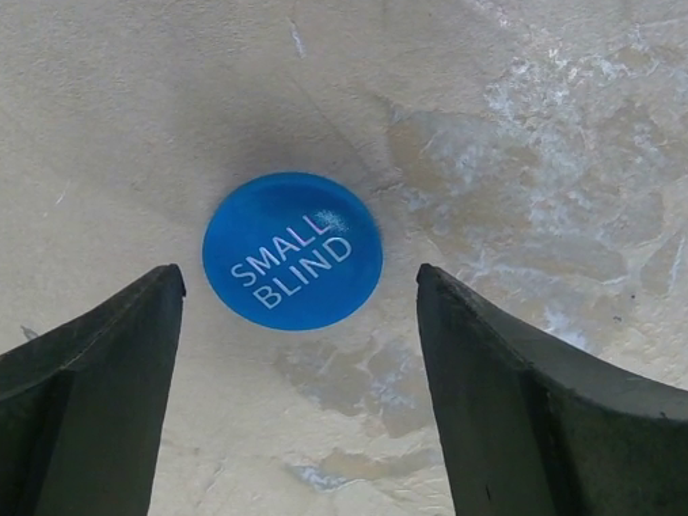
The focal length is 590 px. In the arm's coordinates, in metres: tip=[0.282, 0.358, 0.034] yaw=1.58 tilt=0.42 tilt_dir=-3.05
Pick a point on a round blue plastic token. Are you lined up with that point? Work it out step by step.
Round blue plastic token: at (293, 250)
Going straight down, the gripper lands at: (298, 274)
Offset right in the image: about -0.001 m
Offset up in the image: about 0.008 m
Image right, in the arm's axes = (cos(yaw), sin(yaw)) = (cos(1.58), sin(1.58)) = (-0.009, 1.000)
Image up, in the arm's axes = (-sin(yaw), cos(yaw)) = (-1.000, -0.009)
Move = offset right * image right + offset up * image up = -0.001 * (-0.009, 1.000) + 0.008 * (-1.000, -0.009) = (-0.008, -0.001) m
Target = tip + move = (0.282, 0.358) + (-0.008, -0.001) = (0.274, 0.357) m
Distance to move = sqrt((-0.008)^2 + (-0.001)^2) = 0.008 m
Lined up (within 0.02 m)? 0.008 < 0.02, so yes
